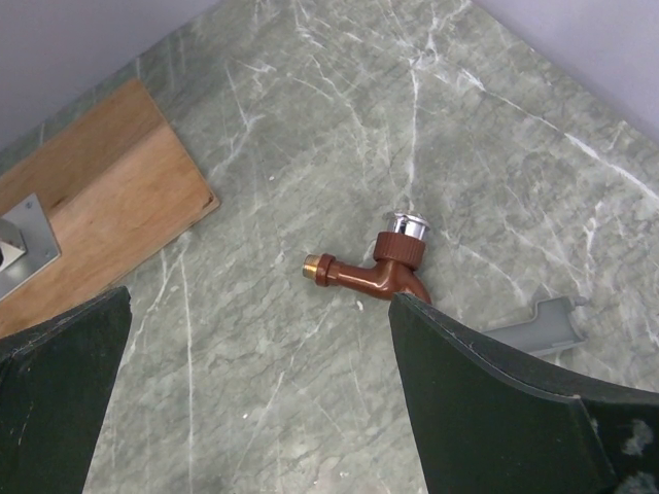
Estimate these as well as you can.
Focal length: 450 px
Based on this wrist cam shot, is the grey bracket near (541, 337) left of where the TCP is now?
no
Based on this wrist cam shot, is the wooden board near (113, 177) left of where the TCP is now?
yes
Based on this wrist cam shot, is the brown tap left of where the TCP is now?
no
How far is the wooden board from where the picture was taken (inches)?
19.1
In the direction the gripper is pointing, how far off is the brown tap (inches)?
4.8
